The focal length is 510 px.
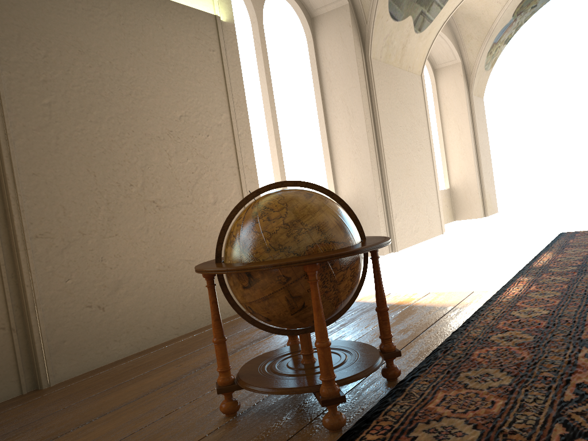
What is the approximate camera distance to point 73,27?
16.7ft

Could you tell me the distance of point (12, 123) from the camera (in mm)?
4501

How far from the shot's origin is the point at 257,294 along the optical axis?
9.82 ft

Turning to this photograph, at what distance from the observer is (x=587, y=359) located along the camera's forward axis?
3.25 m

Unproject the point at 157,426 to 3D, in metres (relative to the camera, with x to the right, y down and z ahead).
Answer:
(-0.88, 1.26, 3.27)

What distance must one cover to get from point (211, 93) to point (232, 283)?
164 inches

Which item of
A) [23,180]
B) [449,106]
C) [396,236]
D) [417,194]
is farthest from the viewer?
[449,106]

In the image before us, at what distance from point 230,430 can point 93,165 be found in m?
3.23

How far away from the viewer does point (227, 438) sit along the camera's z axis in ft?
9.61

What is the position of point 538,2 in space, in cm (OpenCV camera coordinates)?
(793, -742, 1653)

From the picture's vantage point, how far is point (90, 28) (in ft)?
17.2

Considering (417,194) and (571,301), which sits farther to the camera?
(417,194)

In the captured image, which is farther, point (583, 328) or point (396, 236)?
point (396, 236)

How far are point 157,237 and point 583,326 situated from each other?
13.8 ft

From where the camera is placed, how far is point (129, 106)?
18.2 ft

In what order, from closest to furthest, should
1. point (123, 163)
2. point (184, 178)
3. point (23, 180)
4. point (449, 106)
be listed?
point (23, 180) < point (123, 163) < point (184, 178) < point (449, 106)

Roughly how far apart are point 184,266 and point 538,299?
383cm

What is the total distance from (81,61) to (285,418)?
4.07 meters

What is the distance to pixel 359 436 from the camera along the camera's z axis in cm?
267

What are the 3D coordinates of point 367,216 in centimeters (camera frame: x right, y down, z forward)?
(155, -29, 1077)

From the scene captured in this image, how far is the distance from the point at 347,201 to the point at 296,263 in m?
8.40

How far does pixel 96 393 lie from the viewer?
416 centimetres
